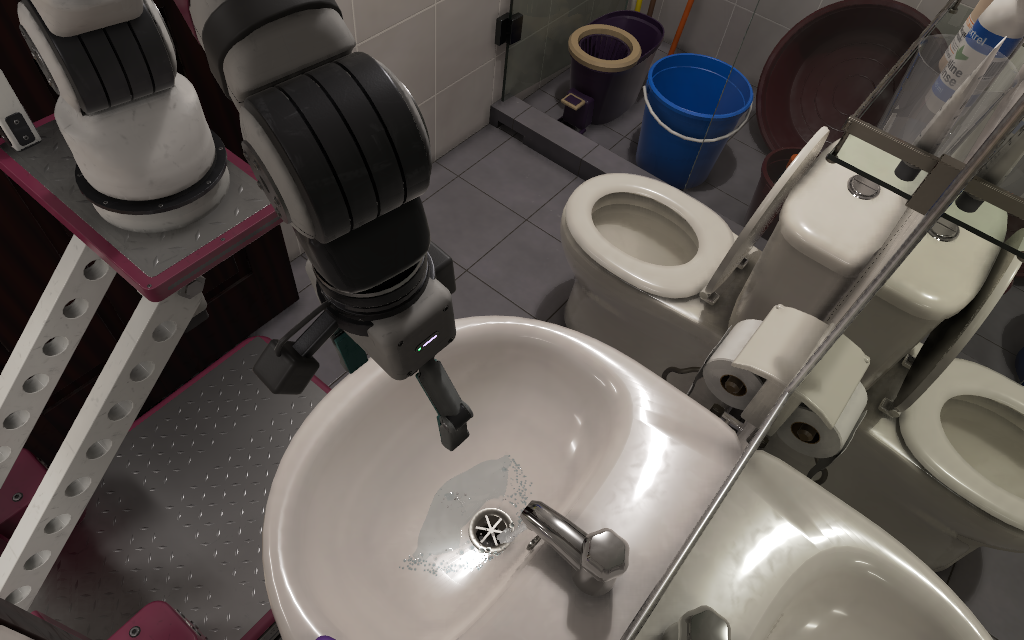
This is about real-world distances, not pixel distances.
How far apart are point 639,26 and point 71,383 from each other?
2202 millimetres

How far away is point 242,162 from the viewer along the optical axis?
894 millimetres

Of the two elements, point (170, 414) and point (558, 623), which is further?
point (170, 414)

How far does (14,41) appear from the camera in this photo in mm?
1019

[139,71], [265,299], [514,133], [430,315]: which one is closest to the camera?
[430,315]

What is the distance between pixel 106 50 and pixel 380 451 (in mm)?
567

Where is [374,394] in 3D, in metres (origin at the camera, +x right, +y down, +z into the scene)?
(-0.186, 0.101, 0.920)

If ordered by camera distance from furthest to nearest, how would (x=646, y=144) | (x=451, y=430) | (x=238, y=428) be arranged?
(x=646, y=144) > (x=238, y=428) > (x=451, y=430)

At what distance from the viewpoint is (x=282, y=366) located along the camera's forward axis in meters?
0.378

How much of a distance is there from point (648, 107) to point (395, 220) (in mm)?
2024

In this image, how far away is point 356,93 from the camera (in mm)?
288

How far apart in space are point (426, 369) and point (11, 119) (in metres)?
0.740

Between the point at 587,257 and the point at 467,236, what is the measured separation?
2.121 ft

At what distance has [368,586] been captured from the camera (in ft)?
2.805

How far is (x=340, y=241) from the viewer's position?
0.336 m

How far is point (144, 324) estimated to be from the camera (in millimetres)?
842

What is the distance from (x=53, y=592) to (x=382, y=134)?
1.359 metres

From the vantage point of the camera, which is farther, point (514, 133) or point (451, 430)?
point (514, 133)

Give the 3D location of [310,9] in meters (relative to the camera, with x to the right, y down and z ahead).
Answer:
(-0.086, -0.132, 0.290)

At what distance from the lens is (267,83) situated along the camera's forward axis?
0.957 ft

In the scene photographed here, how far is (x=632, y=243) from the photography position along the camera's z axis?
1.867 m

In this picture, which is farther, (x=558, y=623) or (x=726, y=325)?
(x=726, y=325)

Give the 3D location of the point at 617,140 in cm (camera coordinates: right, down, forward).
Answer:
(39.3, -66.8, 253.6)
